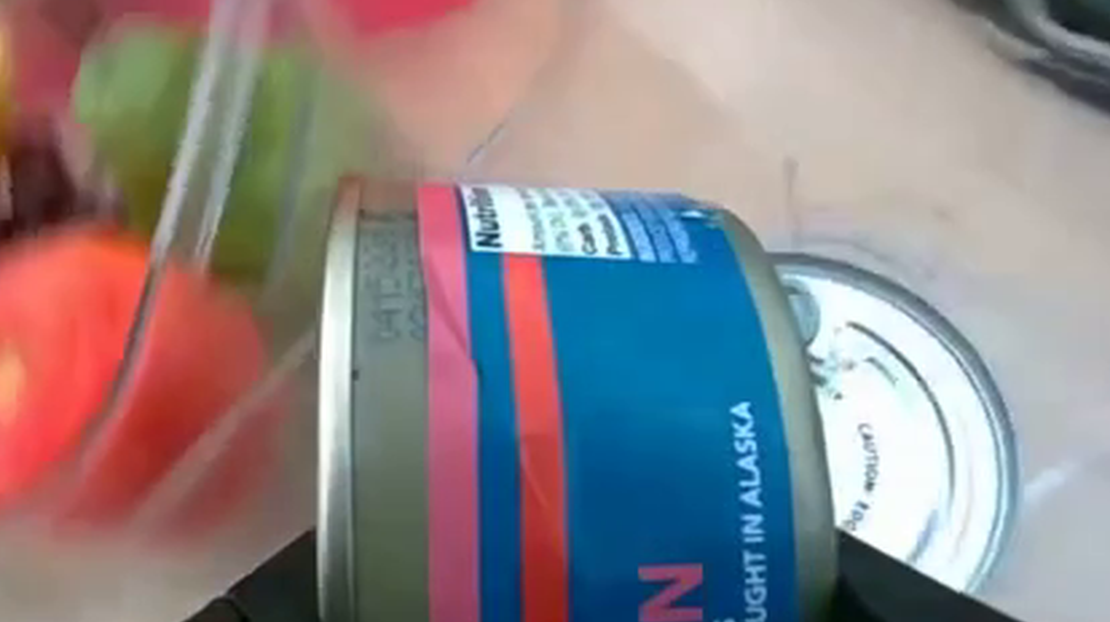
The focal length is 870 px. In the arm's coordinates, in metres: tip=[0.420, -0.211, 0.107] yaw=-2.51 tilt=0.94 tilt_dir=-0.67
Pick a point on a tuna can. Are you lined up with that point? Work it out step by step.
Tuna can: pixel (577, 567)
Where the gripper would land if lowered vertically: (553, 519)
Error right in the picture ~ 0.011 m
Error up in the picture ~ -0.018 m
Picture right, in the arm's axes = (cos(yaw), sin(yaw)) = (cos(-2.51), sin(-2.51)) = (-0.807, -0.590)
Picture up, in the arm's axes = (-sin(yaw), cos(yaw)) = (0.590, -0.807)
Move = error right * picture right + error up * picture up = 0.011 * (-0.807, -0.590) + (-0.018) * (0.590, -0.807) = (-0.019, 0.008) m
Target = tip + move = (0.420, -0.211) + (-0.019, 0.008) = (0.401, -0.203) m
Length of the move = sqrt((-0.019)**2 + 0.008**2) = 0.021 m
Lined up (within 0.02 m)? 0.021 >= 0.02, so no
